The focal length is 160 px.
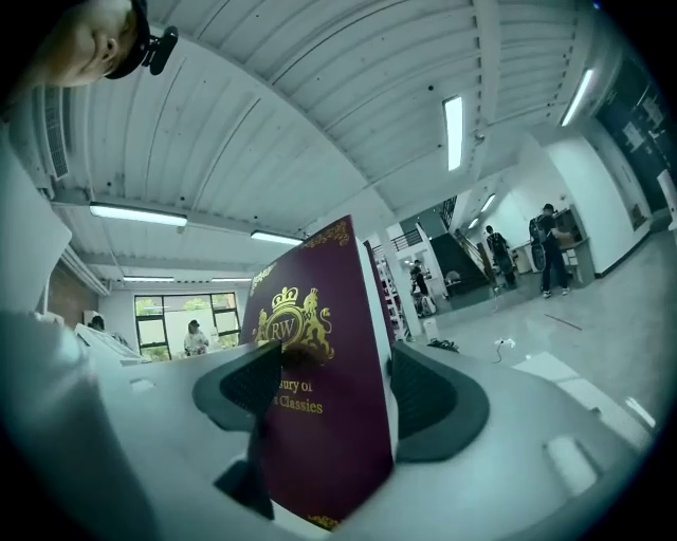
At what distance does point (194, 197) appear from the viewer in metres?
1.607

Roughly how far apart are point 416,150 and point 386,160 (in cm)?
47.4

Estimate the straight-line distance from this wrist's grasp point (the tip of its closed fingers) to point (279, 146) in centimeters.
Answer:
198.2

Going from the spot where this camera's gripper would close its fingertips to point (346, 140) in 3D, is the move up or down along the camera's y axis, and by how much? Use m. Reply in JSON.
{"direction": "up", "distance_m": 1.498}

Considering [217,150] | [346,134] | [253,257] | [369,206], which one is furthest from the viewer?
[253,257]

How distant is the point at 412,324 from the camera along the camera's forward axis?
318.6 centimetres

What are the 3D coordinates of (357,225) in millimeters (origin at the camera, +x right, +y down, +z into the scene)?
(535, -957, 3847)

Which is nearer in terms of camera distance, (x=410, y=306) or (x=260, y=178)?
(x=260, y=178)

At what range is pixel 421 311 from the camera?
339.1cm

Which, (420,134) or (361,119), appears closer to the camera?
(361,119)

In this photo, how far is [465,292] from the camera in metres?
4.215

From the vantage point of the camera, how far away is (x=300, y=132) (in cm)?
135.9

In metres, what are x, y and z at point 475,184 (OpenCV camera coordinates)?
(2.999, -1.716, 2.560)

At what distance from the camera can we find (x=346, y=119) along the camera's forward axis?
1.326 meters

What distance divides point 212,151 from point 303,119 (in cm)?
99.0

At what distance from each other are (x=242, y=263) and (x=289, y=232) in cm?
188.7

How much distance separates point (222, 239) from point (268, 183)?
163.9cm

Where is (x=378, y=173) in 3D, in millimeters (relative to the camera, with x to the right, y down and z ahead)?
(669, -1415, 2259)

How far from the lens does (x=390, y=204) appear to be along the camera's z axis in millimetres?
3261

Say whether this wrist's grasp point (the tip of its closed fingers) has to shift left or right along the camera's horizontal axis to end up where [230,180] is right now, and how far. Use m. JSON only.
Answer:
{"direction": "left", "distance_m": 1.284}

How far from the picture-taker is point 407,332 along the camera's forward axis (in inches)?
125.88

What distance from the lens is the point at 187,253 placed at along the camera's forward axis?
2.682 m

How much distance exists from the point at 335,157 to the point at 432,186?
2.368 meters

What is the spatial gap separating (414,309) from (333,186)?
9.728 ft

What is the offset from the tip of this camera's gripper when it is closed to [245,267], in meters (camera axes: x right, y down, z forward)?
(-2.562, 0.045, 4.168)

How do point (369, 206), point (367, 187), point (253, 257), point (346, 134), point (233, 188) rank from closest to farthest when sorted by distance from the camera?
point (346, 134) < point (233, 188) < point (367, 187) < point (369, 206) < point (253, 257)
